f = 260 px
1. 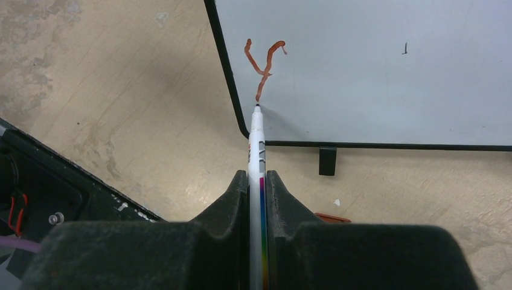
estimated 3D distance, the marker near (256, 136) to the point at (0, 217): 0.307 m
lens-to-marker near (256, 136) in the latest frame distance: 0.161 m
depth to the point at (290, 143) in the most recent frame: 0.216 m
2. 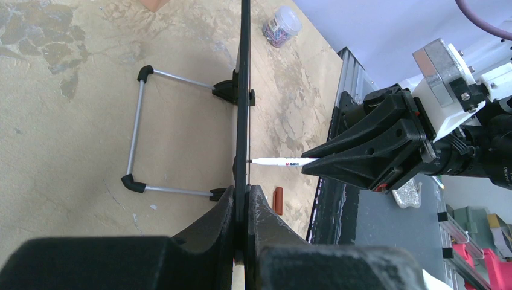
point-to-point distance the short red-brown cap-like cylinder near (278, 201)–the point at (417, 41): 0.623 m
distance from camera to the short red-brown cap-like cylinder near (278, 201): 0.395 m
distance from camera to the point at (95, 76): 0.287 m
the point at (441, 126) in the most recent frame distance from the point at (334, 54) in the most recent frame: 0.566 m
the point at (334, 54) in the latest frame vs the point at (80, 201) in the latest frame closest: the point at (80, 201) in the latest frame
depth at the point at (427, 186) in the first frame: 0.220 m
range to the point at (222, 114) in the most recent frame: 0.389 m
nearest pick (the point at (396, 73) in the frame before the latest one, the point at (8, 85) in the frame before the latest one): the point at (396, 73) in the frame before the latest one
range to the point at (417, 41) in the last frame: 0.698 m
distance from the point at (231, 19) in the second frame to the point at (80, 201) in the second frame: 0.388 m
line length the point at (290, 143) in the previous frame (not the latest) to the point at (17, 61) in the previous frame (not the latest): 0.332 m
